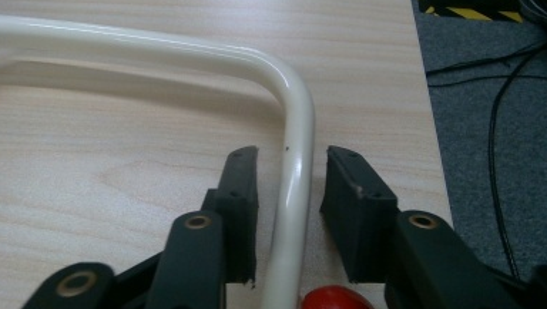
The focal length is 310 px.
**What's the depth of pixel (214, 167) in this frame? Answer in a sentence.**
Measured from the camera, pixel (214, 167) is 11.8 cm away.

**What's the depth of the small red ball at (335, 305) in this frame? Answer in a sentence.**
Measured from the camera, the small red ball at (335, 305) is 6.6 cm away.

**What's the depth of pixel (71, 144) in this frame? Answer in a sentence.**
Measured from the camera, pixel (71, 144) is 12.2 cm away.

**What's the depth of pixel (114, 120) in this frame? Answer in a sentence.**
Measured from the camera, pixel (114, 120) is 12.7 cm away.

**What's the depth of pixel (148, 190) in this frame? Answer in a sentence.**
Measured from the camera, pixel (148, 190) is 11.4 cm away.

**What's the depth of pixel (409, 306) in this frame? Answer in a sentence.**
Measured from the camera, pixel (409, 306) is 6.4 cm away.

